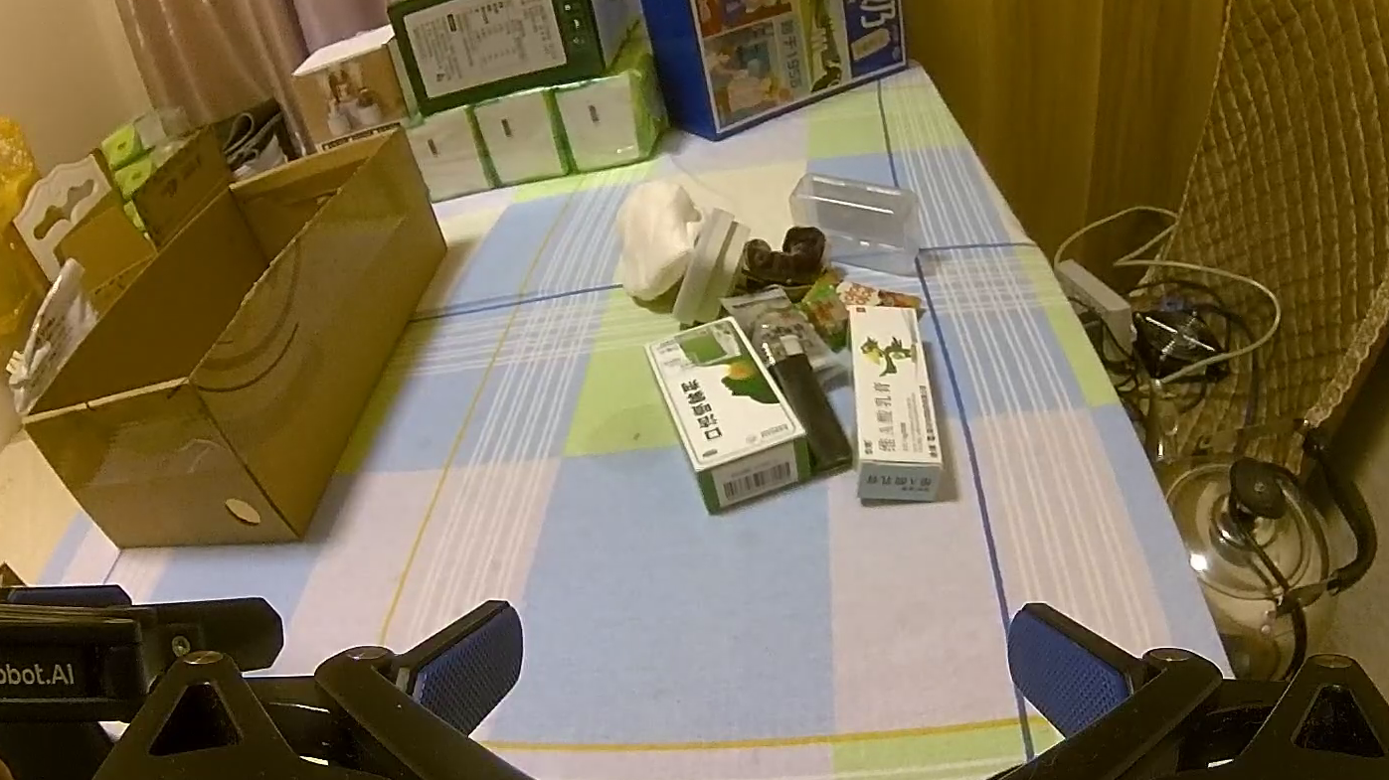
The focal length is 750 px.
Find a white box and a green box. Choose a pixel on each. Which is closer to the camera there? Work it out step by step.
White box: at (897, 421), depth ≈ 35.8 cm
Green box: at (544, 14), depth ≈ 59.0 cm
Comparison: 35.8 < 59.0
Closer: white box
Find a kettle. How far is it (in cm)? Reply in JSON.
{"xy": [1256, 539], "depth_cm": 46.0}
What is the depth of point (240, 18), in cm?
132.9
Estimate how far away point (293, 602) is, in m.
0.357
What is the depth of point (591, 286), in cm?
54.7
